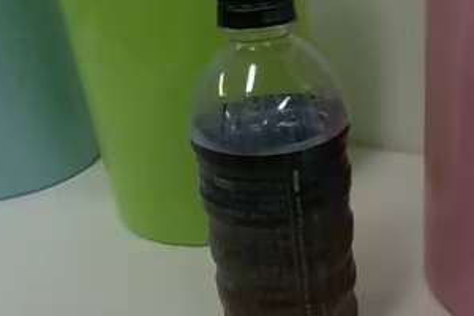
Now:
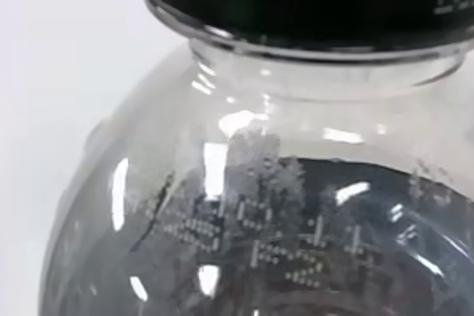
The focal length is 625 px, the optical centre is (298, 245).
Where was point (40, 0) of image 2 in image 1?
out of view
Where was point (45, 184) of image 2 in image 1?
out of view
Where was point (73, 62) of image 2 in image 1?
out of view
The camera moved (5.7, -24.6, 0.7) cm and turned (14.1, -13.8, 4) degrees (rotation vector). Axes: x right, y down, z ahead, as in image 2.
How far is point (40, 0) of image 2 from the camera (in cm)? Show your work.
In image 1: out of view, so can't triangulate
Depth by eye ≈ 51.7 cm
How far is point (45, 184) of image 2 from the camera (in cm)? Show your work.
In image 1: out of view, so can't triangulate
Depth by eye ≈ 60.7 cm
